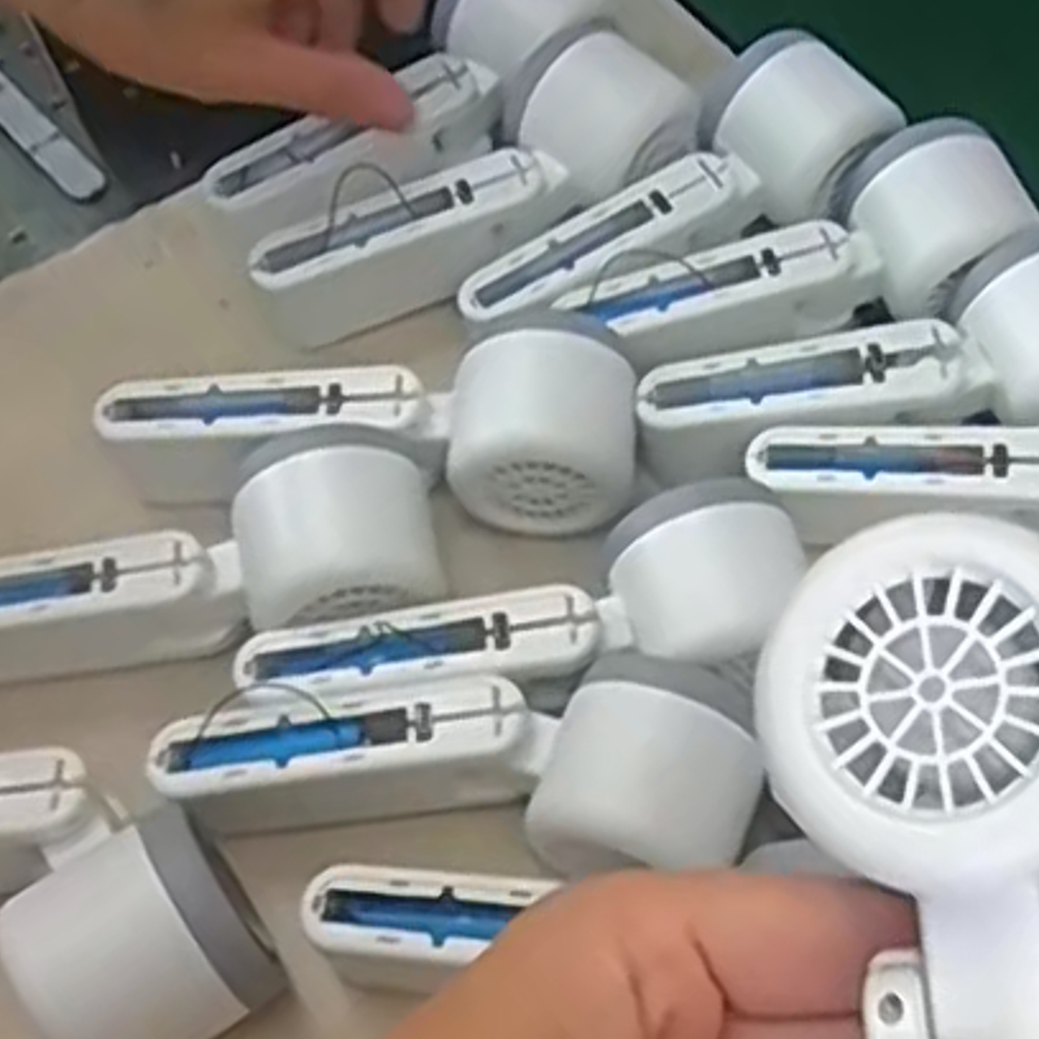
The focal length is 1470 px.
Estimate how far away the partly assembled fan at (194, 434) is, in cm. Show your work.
Edge pixels: (94, 424), (634, 424)
True size: about 17.5 cm
Apparent size = 634 - 94 = 540 px
Distance from the camera = focal length * true size / apparent size = 1470 * 17.5 / 540 = 47.6 cm
